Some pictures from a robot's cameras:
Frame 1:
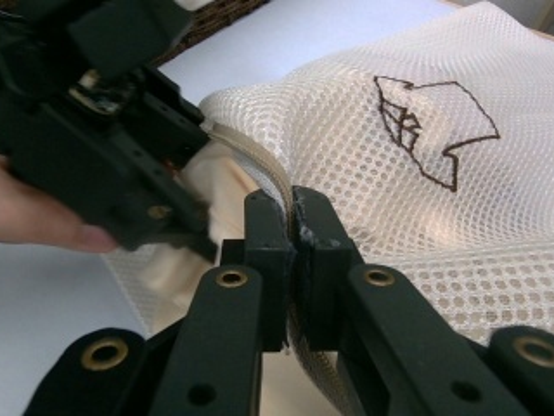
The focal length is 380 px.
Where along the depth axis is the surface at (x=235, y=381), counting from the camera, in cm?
5.0
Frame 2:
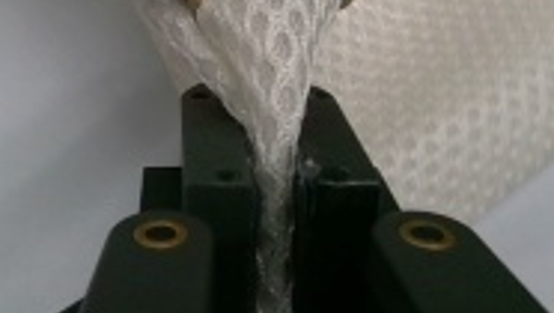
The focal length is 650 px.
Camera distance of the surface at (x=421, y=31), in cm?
12.6
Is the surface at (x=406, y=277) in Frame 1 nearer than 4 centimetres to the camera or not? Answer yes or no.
No.
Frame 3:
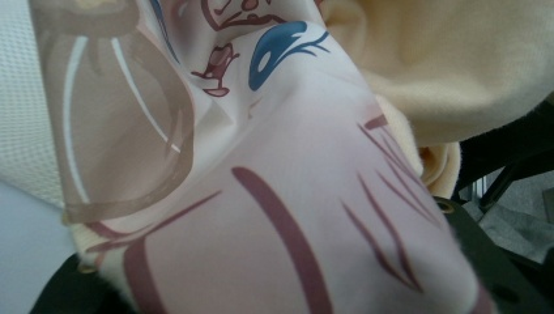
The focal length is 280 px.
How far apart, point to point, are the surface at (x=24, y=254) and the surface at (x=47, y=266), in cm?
1.4
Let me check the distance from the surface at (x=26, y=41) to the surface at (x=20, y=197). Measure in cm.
11.7
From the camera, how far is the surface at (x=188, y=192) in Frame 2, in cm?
7.6
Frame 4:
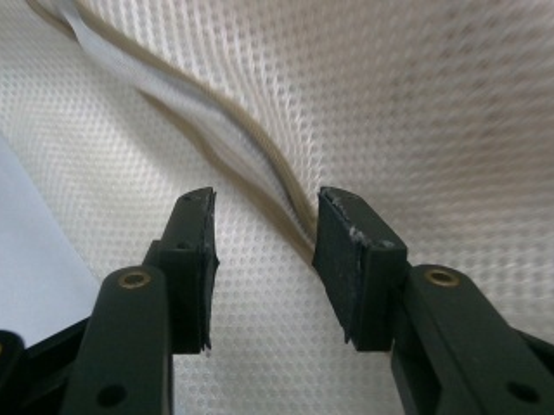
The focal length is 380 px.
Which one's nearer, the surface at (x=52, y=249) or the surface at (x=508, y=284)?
surface at (x=508, y=284)
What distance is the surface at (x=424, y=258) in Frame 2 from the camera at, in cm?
7.1
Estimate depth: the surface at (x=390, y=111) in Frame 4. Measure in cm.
13.1
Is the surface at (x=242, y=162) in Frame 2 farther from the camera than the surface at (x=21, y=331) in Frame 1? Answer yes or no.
No.
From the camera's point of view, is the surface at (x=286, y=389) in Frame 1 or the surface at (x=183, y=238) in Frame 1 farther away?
surface at (x=286, y=389) in Frame 1
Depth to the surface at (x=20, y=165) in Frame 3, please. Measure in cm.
16.5
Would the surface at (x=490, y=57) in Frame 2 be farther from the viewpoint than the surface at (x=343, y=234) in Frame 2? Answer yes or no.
Yes.
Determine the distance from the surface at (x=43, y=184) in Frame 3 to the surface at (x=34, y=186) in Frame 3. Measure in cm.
0.4
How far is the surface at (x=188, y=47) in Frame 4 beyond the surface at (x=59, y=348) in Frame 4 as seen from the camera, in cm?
6.9
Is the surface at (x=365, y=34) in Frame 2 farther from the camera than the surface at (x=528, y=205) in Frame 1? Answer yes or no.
No.
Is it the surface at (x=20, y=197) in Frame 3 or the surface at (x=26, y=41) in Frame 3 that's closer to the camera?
surface at (x=20, y=197) in Frame 3
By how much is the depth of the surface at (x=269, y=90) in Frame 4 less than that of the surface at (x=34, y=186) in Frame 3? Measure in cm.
2.4
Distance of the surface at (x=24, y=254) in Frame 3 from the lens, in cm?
15.4
